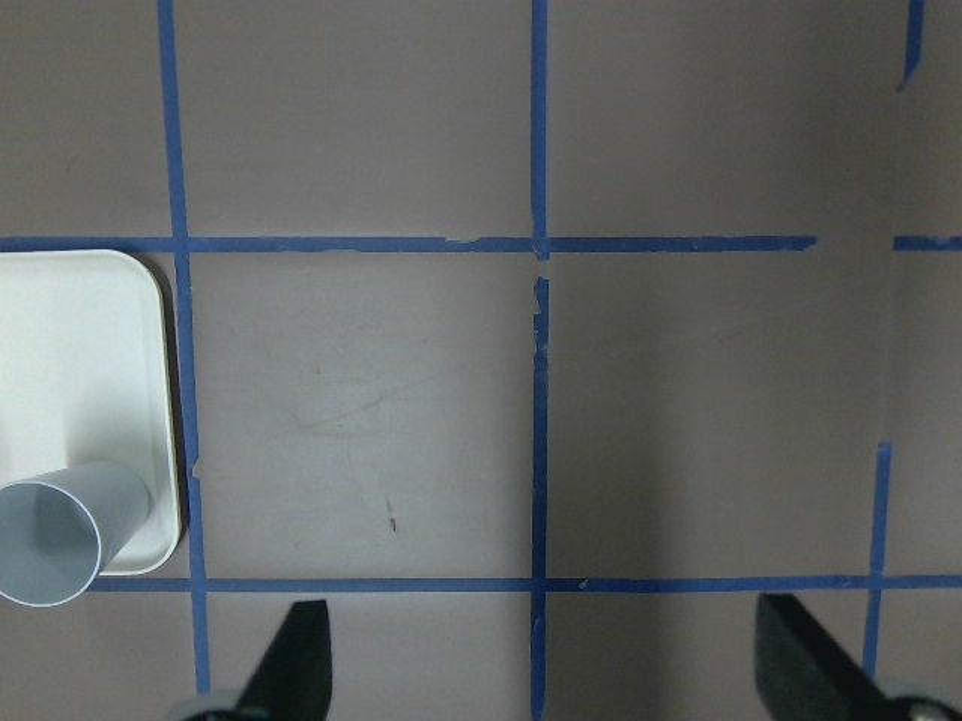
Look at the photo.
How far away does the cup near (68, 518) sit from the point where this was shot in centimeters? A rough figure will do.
47cm.

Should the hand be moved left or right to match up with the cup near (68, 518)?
Left.

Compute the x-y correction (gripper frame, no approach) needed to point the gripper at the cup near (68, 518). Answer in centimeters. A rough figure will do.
30cm to the left; 8cm down.

